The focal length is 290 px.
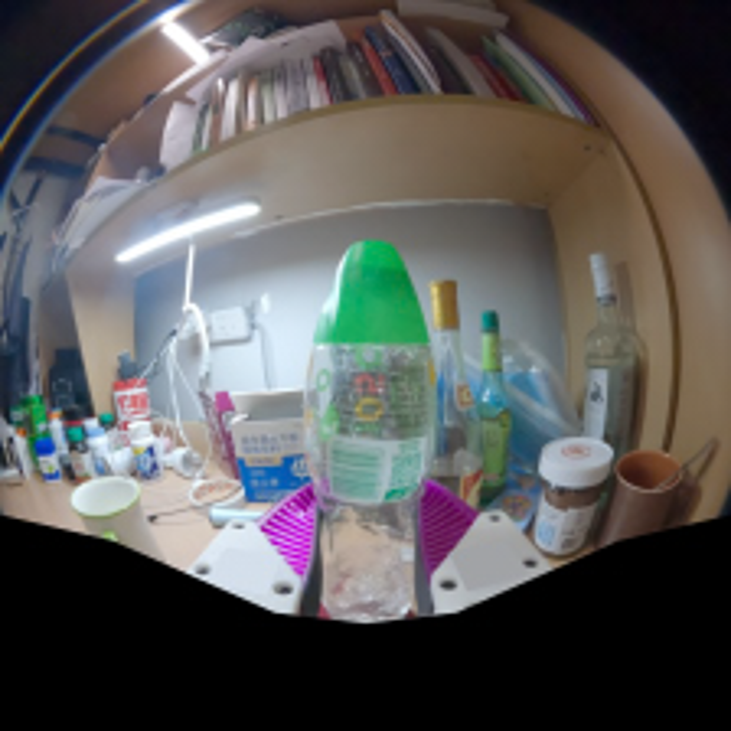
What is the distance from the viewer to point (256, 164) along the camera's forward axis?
262 millimetres

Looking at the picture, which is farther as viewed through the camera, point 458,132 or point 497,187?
point 497,187

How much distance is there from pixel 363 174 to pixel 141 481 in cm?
63.6

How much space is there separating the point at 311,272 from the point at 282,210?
0.195 m

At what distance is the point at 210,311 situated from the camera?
64.9 centimetres

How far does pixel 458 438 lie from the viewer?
0.264 metres

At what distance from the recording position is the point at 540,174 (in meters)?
0.284

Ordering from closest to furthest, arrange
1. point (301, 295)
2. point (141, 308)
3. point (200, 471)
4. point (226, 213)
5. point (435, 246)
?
1. point (226, 213)
2. point (200, 471)
3. point (435, 246)
4. point (301, 295)
5. point (141, 308)

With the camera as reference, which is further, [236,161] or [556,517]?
[236,161]

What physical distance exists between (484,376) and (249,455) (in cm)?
32.2

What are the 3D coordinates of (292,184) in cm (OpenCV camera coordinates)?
(-10.2, -24.9, 33.0)

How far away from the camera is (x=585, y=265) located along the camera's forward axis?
322mm

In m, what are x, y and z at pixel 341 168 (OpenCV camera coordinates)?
(-0.032, -0.253, 0.304)

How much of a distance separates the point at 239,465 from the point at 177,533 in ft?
0.467

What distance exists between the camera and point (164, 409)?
686 mm

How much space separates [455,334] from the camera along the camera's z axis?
27.8cm

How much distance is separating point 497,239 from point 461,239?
0.266 feet

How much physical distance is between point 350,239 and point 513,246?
1.164ft

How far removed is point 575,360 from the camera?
0.396 m

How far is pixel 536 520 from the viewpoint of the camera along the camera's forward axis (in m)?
0.215

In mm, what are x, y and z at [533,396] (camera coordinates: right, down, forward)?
(210, 40, 312)

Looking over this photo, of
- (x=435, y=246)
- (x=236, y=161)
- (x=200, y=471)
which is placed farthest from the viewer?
(x=435, y=246)

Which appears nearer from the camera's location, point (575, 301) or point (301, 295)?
point (575, 301)
